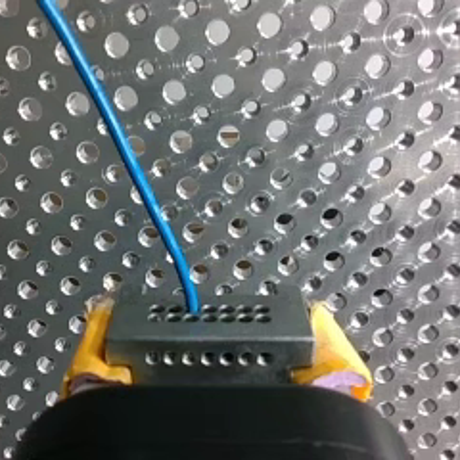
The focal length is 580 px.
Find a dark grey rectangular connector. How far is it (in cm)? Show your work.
Pixel: (234, 344)
Endpoints: (108, 337), (311, 334)
Size in the image = √((311 − 108)² + (337 − 334)²) = 203 px
Actual size ≈ 4.0 cm
Distance = focal length × actual size ÷ size in the image = 580 × 4.0 ÷ 203 = 11.4 cm
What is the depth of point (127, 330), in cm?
11.6
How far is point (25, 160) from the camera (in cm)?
24.6
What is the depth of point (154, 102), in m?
0.23
